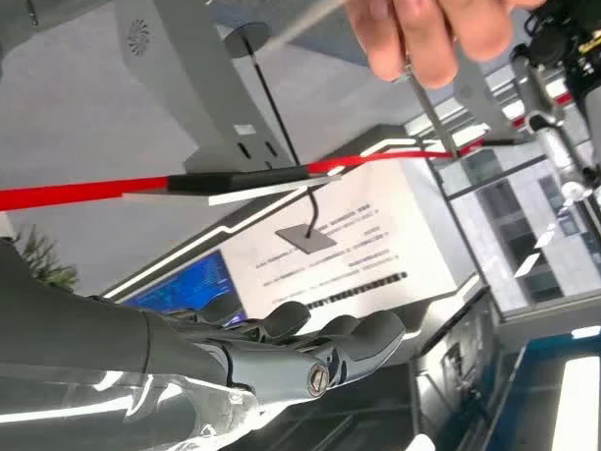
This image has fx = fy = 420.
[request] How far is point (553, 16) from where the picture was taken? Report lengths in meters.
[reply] 1.43 metres
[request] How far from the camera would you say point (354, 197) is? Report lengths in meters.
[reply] 4.82 metres
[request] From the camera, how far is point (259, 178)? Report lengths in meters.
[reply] 0.93 metres
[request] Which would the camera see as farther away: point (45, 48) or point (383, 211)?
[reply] point (383, 211)
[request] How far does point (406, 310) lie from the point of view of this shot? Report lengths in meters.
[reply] 4.46 metres
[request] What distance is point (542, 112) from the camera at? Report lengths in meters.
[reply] 1.54 metres
